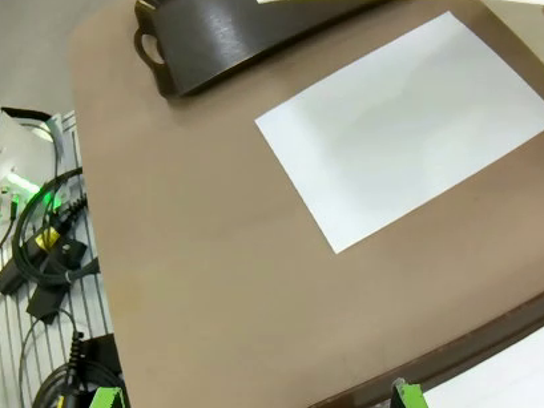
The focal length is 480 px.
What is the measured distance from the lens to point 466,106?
1.667ft

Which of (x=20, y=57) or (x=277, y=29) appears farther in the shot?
(x=20, y=57)

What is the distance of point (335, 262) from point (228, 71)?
11.69 inches

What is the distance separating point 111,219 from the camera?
0.594 meters

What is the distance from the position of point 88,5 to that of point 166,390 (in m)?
2.789

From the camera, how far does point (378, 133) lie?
52.7 cm

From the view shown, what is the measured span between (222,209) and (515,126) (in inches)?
13.49

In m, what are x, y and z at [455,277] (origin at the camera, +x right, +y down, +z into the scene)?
(0.175, 0.067, 0.431)

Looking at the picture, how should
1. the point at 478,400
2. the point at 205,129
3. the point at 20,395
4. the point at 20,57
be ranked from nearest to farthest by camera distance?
the point at 478,400 → the point at 205,129 → the point at 20,395 → the point at 20,57

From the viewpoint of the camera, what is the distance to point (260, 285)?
0.490 metres

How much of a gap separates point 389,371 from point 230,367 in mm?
159

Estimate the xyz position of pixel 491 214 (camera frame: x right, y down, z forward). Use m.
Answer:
(0.219, 0.007, 0.446)

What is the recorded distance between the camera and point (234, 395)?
445 mm

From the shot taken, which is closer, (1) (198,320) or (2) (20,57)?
(1) (198,320)

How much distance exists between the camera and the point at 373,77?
56.4 cm

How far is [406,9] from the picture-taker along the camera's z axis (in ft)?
1.967

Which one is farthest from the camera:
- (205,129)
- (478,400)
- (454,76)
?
(205,129)

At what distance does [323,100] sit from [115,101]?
1.071ft

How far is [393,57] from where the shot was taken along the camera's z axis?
57.0cm

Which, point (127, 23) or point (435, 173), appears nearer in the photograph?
point (435, 173)

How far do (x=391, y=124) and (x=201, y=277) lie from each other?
272 mm

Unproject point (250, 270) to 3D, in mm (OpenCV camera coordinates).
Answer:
(-22, 70, 501)

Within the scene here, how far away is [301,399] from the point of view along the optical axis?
0.424m
